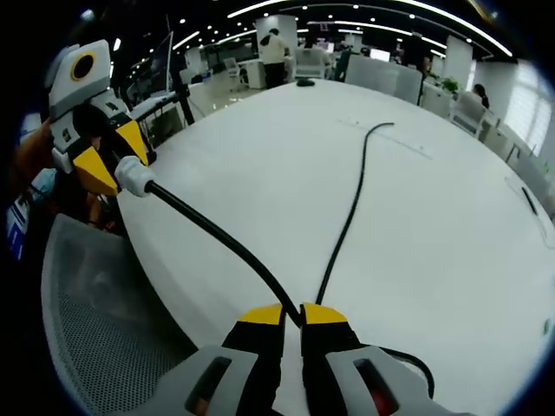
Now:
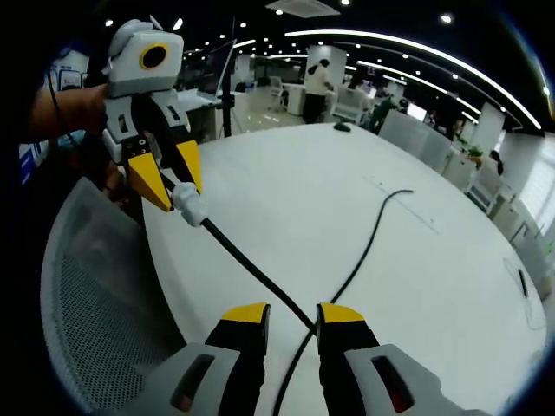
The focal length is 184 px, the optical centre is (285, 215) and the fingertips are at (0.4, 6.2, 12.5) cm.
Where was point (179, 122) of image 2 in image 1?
[118, 111]
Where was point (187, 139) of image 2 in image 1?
[127, 122]
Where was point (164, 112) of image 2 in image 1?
[103, 109]
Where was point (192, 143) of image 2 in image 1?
[131, 123]
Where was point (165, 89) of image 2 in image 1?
[102, 91]
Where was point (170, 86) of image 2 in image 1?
[105, 86]
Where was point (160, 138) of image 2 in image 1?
[104, 133]
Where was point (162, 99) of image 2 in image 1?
[100, 100]
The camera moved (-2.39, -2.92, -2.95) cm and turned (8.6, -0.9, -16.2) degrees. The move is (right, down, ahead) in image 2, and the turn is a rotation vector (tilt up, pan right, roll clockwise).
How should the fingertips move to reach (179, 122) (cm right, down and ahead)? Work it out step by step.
In image 1: (118, 111)
Lens distortion: too large to triangulate
Estimated depth: about 14.3 cm
Right of the camera: about -10.5 cm
Down from the camera: about -9.2 cm
Offset = (right, down, depth) - fingertips = (-10.5, -9.2, 14.3) - (0.4, 6.2, 12.5) = (-10.9, -15.4, 1.8) cm
If I closed now, would that point be between the fingertips? no
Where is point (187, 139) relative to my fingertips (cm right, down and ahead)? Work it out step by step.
In image 1: (127, 122)
Lens distortion: too large to triangulate
Estimated depth: about 14.0 cm
Right of the camera: about -8.9 cm
Down from the camera: about -6.9 cm
Offset = (right, down, depth) - fingertips = (-8.9, -6.9, 14.0) - (0.4, 6.2, 12.5) = (-9.3, -13.1, 1.5) cm
If I closed now, would that point be between the fingertips? no
